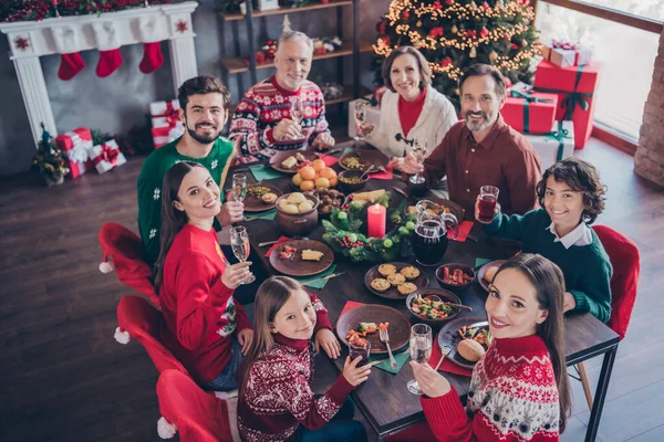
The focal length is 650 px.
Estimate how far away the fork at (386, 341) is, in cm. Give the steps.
Endpoints: (382, 322), (392, 369)
True size ≈ 15.4 cm
Apparent size = √((392 - 382)² + (369 - 322)²) = 48 px
Distance from the camera = focal length · true size / apparent size = 650 · 15.4 / 48 = 208.5 cm
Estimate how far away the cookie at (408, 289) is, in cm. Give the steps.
Endpoints: (396, 288), (417, 288)
True size ≈ 7.3 cm
Apparent size = 417 - 396 = 21 px
Distance from the camera = focal length · true size / apparent size = 650 · 7.3 / 21 = 226.0 cm
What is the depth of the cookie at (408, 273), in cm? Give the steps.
Endpoints: (399, 272), (420, 272)
True size ≈ 7.7 cm
Apparent size = 420 - 399 = 21 px
Distance from the camera = focal length · true size / apparent size = 650 · 7.7 / 21 = 238.3 cm
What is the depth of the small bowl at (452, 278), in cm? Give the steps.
Endpoints: (435, 276), (474, 276)
True size ≈ 14.2 cm
Apparent size = 474 - 435 = 39 px
Distance from the camera = focal length · true size / apparent size = 650 · 14.2 / 39 = 236.7 cm
